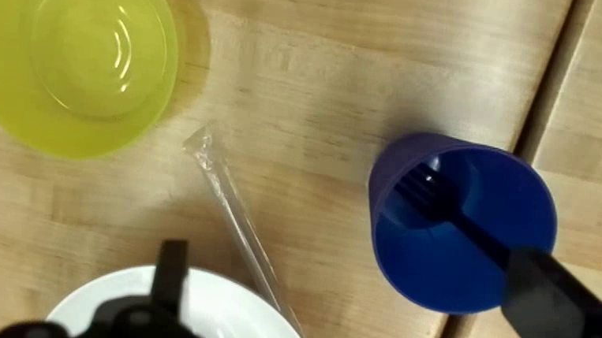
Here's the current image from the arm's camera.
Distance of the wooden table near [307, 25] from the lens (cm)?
Measured from the camera, the wooden table near [307, 25] is 34.6 centimetres away.
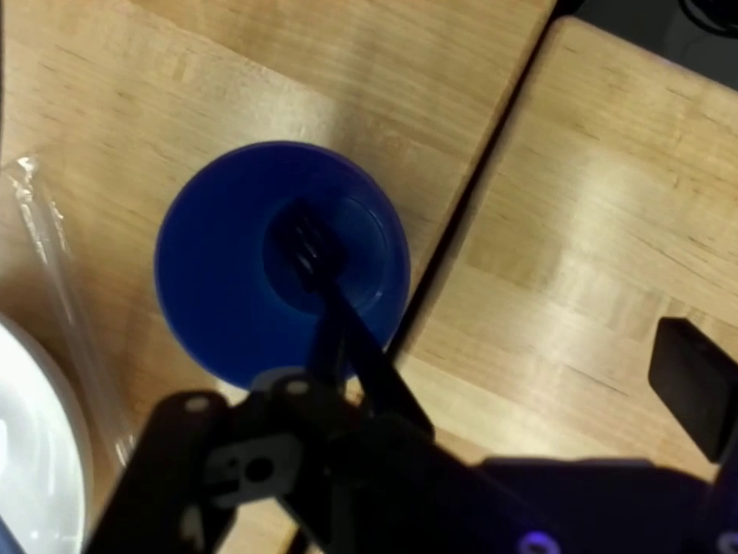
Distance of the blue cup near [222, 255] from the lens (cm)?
Measured from the camera, the blue cup near [222, 255] is 22.8 centimetres away.
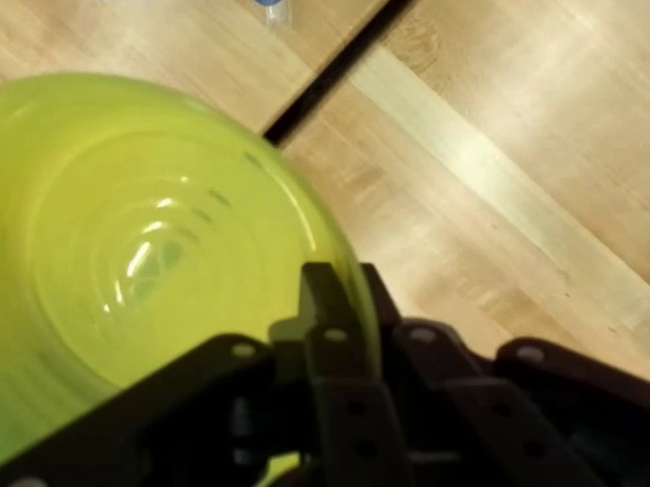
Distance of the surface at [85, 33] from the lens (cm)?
Measured from the camera, the surface at [85, 33] is 39.0 centimetres away.
